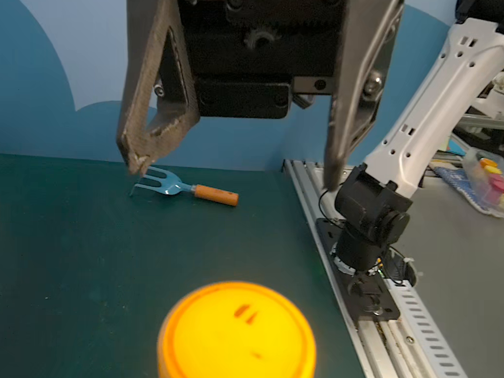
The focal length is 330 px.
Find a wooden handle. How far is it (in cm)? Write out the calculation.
Location: (209, 193)
Edges: (194, 189), (238, 200)
Span in pixels = √((238 - 194)² + (200 - 189)²) = 45 px
Real span ≈ 8.1 cm
Depth = focal length × real span / span in pixels = 330 × 8.1 / 45 = 59.4 cm
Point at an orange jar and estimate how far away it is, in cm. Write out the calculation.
Location: (235, 336)
Edges: (158, 372), (313, 372)
Span in pixels = 313 - 158 = 155 px
Real span ≈ 3.0 cm
Depth = focal length × real span / span in pixels = 330 × 3.0 / 155 = 6.4 cm
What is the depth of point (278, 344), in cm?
6.6
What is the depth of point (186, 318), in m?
0.070
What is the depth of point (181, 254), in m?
0.487
